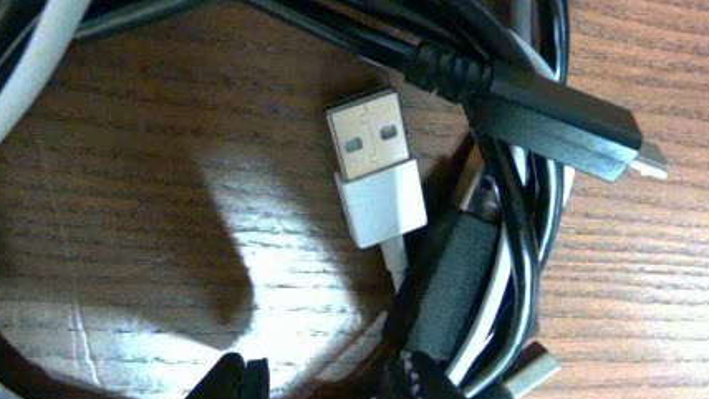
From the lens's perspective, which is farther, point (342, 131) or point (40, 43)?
point (342, 131)

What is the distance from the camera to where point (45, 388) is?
9.5 centimetres

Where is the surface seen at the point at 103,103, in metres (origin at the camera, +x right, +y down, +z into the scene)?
(-0.037, -0.014, 0.077)

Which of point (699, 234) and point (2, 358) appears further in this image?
point (699, 234)

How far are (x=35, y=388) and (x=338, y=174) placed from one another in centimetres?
6.7

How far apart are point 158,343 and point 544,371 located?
0.084 m

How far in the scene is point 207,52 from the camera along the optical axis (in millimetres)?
79

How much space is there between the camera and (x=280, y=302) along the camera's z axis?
10.1 centimetres

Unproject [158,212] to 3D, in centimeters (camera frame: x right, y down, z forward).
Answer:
(-3.2, 0.2, 8.7)

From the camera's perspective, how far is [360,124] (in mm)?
87

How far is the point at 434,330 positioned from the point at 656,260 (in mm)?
60

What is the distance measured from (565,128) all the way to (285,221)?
0.155 feet

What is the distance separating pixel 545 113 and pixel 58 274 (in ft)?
0.262

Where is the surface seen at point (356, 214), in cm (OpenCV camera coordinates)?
(0.0, 0.3, 9.3)

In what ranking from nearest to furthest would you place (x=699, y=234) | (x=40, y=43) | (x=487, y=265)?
(x=40, y=43)
(x=487, y=265)
(x=699, y=234)

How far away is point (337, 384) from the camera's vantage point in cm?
11.5

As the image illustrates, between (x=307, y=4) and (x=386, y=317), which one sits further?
(x=386, y=317)

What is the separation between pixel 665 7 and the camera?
0.098 m

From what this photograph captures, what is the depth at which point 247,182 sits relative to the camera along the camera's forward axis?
0.293 feet

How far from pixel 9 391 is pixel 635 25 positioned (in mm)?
125

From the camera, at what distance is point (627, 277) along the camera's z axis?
4.97 inches

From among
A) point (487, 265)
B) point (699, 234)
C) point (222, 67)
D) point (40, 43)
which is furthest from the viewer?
point (699, 234)

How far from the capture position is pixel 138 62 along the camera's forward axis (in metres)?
0.076
